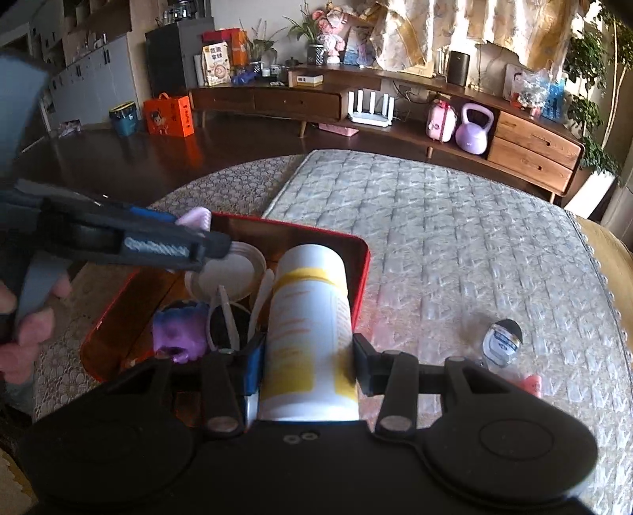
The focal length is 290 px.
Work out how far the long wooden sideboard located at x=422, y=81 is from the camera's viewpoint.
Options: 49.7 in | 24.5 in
49.7 in
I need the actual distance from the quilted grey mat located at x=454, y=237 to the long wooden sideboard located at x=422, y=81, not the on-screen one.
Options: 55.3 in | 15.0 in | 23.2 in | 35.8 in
55.3 in
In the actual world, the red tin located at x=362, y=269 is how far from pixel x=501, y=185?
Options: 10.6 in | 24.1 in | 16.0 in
16.0 in
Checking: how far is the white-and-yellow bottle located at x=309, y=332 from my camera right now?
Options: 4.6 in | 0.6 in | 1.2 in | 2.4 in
4.6 in
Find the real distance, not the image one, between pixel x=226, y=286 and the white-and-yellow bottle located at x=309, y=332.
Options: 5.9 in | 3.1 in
5.9 in
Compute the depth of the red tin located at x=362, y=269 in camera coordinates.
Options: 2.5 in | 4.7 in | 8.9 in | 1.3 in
8.9 in
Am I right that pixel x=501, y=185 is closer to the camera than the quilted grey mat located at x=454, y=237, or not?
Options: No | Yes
No
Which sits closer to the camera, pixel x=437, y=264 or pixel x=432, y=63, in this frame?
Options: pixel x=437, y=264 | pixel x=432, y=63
pixel x=437, y=264
